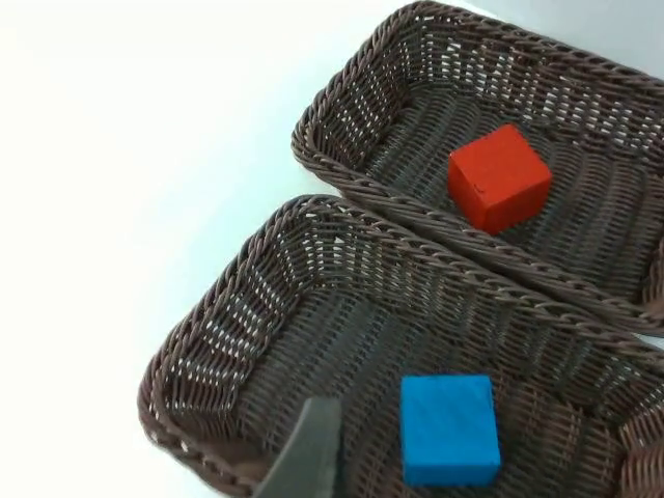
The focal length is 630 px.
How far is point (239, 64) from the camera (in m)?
0.589
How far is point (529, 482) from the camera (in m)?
0.373
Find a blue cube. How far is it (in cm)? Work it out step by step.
Location: (448, 417)
Edge pixels: (402, 432), (496, 429)
Size in pixels = √((496 - 402)² + (432 - 429)²) = 94 px
Actual size ≈ 5.0 cm
Distance = focal length · actual size / size in pixels = 630 · 5.0 / 94 = 33.5 cm
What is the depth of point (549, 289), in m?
0.379
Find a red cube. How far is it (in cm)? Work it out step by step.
Location: (499, 181)
Edge pixels: (456, 203), (540, 159)
Size in pixels = √((540 - 456)² + (203 - 159)²) = 95 px
Actual size ≈ 6.3 cm
Distance = focal length · actual size / size in pixels = 630 · 6.3 / 95 = 41.8 cm
